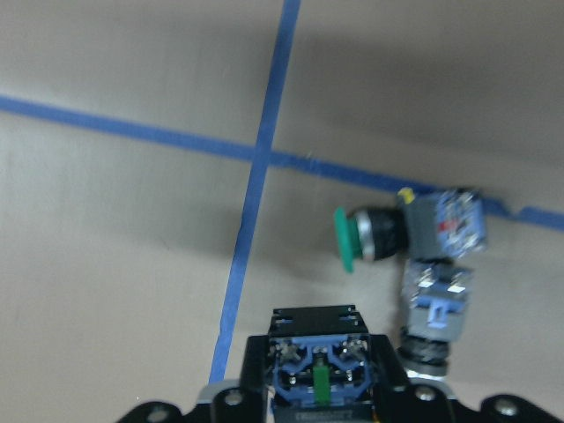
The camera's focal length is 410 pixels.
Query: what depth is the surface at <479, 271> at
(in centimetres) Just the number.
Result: 27.5
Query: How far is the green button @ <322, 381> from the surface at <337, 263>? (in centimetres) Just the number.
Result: 16.5
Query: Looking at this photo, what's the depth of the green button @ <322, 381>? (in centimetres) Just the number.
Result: 12.3
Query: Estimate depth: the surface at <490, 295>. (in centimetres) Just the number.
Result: 27.6
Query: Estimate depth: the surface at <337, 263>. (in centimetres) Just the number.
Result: 28.5
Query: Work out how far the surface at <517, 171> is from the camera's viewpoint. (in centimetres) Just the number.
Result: 26.1
